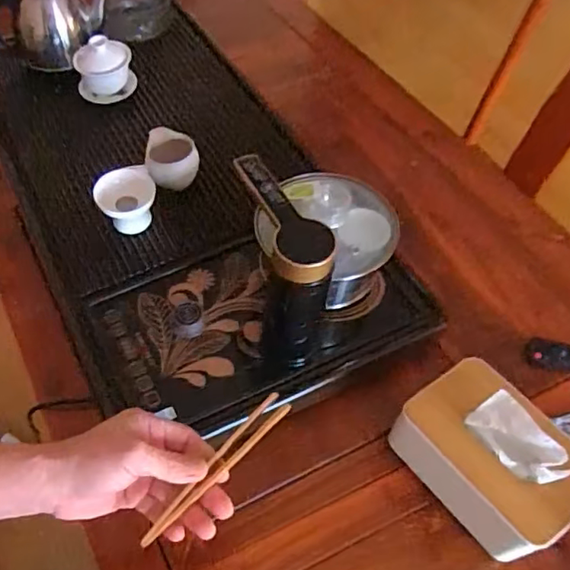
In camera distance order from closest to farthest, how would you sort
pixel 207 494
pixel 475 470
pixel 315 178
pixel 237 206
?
pixel 207 494 → pixel 475 470 → pixel 315 178 → pixel 237 206

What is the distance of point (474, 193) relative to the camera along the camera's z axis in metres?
0.998

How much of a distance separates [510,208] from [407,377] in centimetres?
38.4

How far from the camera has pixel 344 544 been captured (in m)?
0.637

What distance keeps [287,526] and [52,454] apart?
329 millimetres

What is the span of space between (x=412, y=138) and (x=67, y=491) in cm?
85.8

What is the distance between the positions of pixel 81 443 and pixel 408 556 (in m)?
0.404

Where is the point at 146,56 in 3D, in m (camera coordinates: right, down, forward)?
(-0.264, -0.420, 1.057)

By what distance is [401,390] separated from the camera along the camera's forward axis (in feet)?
2.442

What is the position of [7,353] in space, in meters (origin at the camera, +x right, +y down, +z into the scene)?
(-0.822, 0.203, 1.549)

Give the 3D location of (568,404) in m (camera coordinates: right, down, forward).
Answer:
(0.344, 0.155, 0.778)

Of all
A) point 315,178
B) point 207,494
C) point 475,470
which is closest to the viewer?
point 207,494

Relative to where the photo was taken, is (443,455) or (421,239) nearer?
(443,455)

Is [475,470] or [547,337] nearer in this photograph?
[475,470]

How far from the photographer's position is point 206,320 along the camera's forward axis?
72.0cm

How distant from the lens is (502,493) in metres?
0.597

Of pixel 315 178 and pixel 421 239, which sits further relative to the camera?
pixel 421 239

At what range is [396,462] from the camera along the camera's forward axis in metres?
0.698

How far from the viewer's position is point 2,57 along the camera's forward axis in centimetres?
100.6

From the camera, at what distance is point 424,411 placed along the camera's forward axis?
644 millimetres

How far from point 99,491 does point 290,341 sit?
1.153 feet

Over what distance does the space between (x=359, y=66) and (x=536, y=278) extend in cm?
52.6

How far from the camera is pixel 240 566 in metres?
0.609
